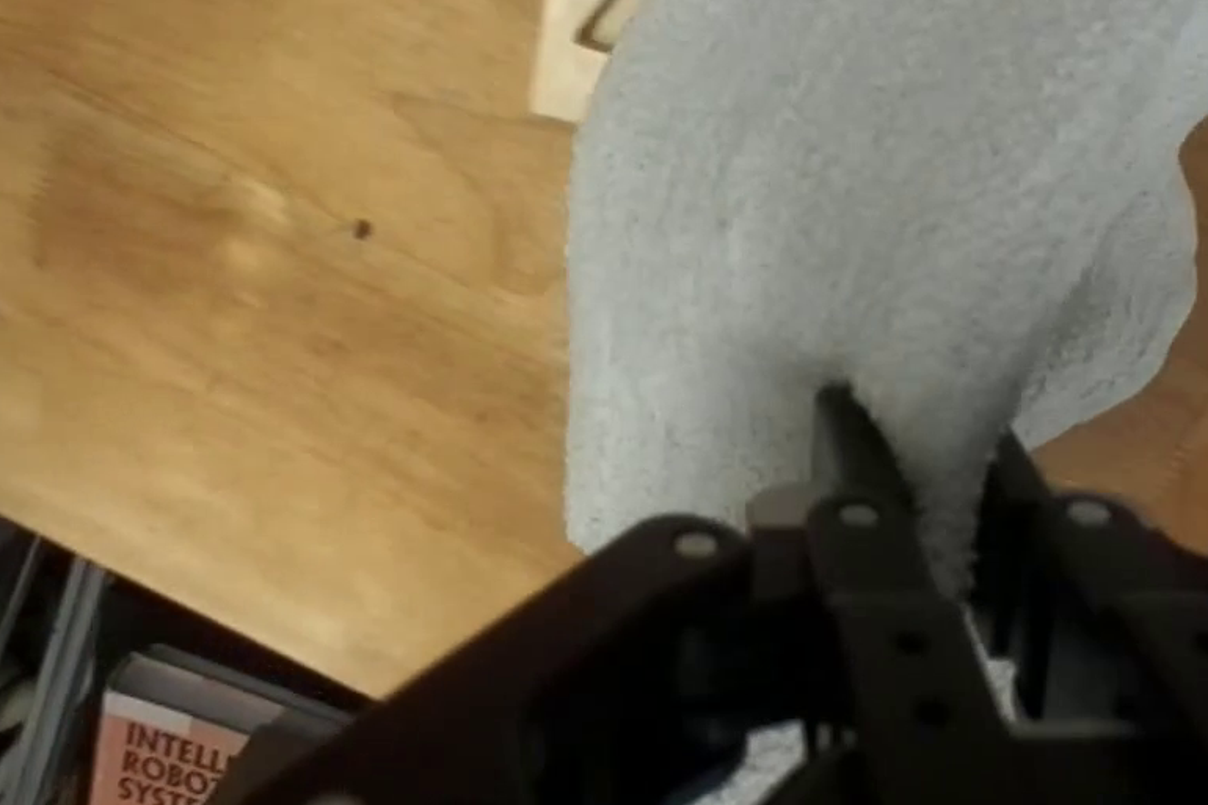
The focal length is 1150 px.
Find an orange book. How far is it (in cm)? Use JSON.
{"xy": [182, 706], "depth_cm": 82.6}
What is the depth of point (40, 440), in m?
0.360
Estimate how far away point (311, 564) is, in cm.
36.0
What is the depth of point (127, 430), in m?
0.354
